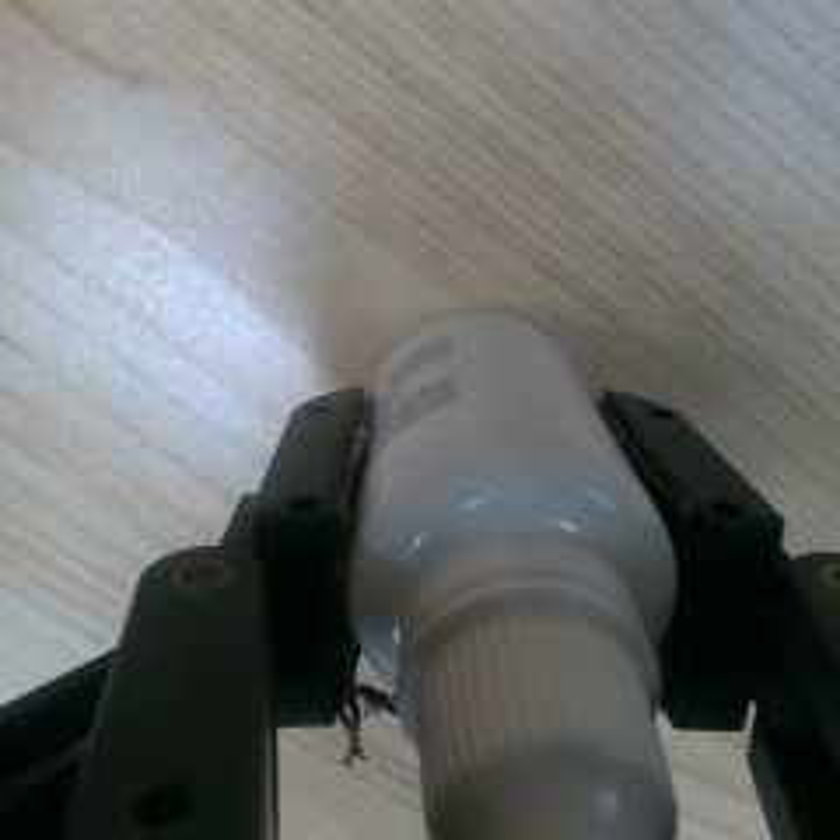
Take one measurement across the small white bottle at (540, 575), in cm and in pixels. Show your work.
Real size: about 3.1 cm
Edge pixels: (351, 575), (673, 575)
Size in the image = 673 - 351 = 322 px
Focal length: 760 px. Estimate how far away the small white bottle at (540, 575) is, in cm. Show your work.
Distance from the camera = focal length * real size / size in the image = 760 * 3.1 / 322 = 7.3 cm
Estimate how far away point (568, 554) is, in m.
0.069
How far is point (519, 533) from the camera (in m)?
0.070
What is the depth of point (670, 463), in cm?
8.1
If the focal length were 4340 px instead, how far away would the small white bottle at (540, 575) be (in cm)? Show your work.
Distance from the camera = focal length * real size / size in the image = 4340 * 3.1 / 322 = 41.8 cm
